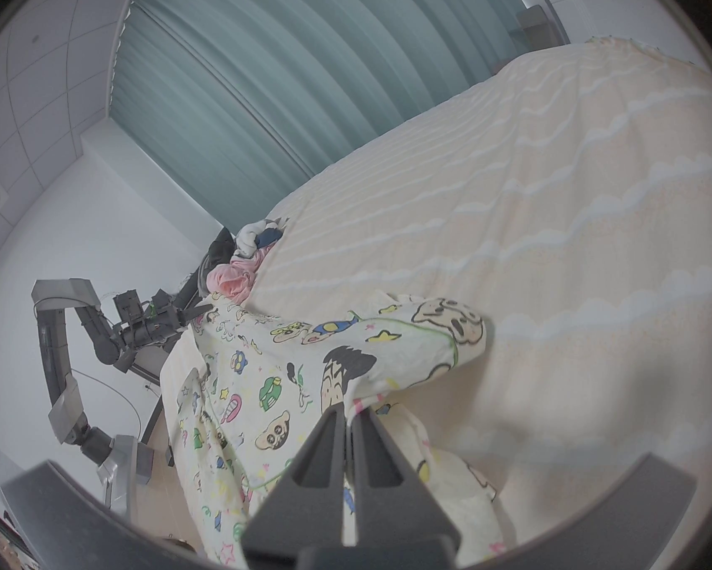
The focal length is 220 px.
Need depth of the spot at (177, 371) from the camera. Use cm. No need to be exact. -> Somewhere near 61 cm.
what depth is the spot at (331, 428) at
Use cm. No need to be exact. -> It's about 7 cm away.
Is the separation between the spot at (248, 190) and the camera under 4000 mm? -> yes
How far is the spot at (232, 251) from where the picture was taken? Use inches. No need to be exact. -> Maybe 28 in.
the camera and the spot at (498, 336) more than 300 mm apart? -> no
